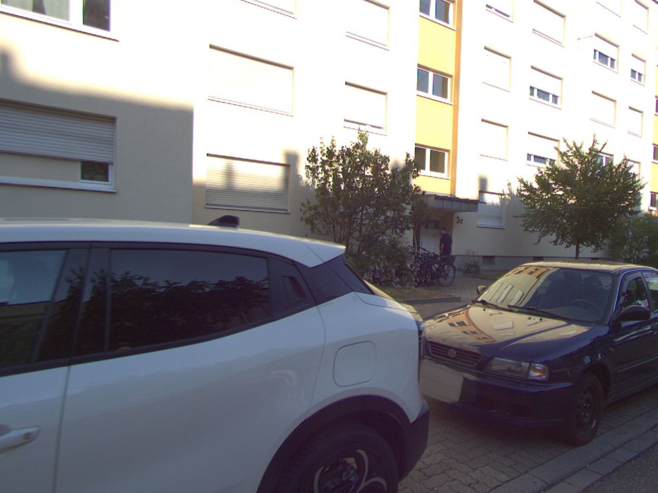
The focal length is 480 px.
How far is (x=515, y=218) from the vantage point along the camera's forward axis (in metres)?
19.7

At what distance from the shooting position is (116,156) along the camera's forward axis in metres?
9.53

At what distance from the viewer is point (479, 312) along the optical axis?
428 centimetres

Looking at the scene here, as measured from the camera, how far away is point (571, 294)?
529 centimetres

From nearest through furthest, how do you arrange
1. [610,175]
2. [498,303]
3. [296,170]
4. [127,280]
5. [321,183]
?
[127,280] → [498,303] → [321,183] → [296,170] → [610,175]

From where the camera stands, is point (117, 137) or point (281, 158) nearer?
point (117, 137)

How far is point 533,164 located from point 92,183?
17275 millimetres

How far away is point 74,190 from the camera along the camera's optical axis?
30.0 ft

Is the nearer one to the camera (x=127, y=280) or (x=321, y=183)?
(x=127, y=280)

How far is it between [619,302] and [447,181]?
14.3m

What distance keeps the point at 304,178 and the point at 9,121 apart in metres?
7.38

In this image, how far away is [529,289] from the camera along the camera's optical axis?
5.39m

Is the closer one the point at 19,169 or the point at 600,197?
the point at 19,169

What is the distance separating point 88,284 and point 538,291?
511cm

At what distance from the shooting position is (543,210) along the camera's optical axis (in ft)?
54.3

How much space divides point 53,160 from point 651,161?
94.7ft

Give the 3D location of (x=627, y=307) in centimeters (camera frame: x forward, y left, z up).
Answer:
(396, -262, -51)

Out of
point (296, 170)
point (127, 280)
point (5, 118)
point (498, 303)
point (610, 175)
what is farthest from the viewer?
point (610, 175)

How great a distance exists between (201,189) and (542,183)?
12.1 meters

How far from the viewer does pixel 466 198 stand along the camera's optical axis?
1642 centimetres

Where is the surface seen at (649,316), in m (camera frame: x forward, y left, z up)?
(4.03, -2.88, -0.60)

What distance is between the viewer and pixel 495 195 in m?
19.1

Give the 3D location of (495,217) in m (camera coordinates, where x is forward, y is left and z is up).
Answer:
(19.15, -6.87, 1.17)
